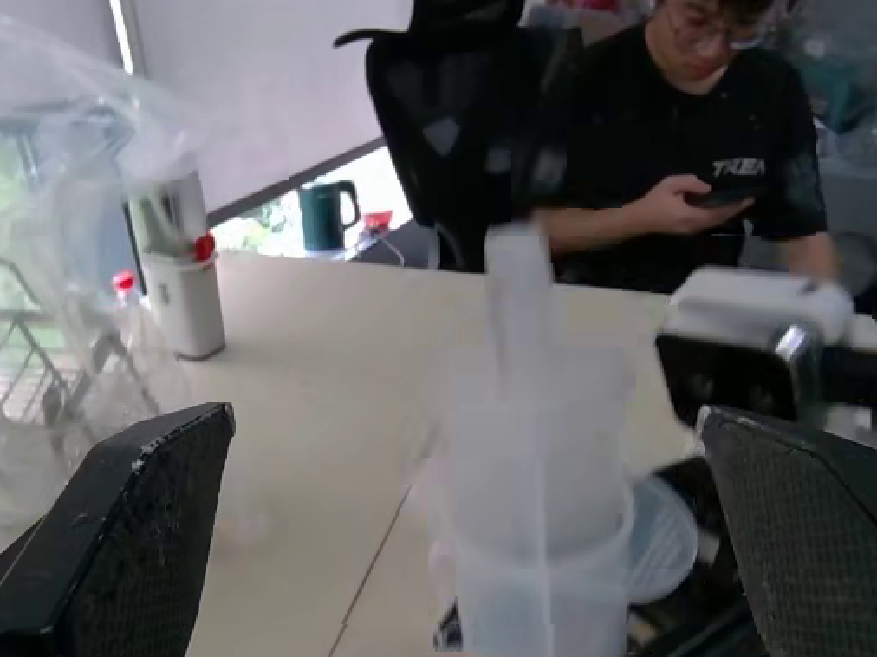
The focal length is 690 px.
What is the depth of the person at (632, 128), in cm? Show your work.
Real size ~ 43.5 cm
Endpoints: (530, 136), (814, 114)
Size in pixels = sqrt((814 - 530)**2 + (136 - 114)**2) = 285 px
Distance from the camera = focal length * real size / size in pixels = 690 * 43.5 / 285 = 105.3 cm
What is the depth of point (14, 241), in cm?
35.2
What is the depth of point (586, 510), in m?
0.14
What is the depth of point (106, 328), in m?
0.38
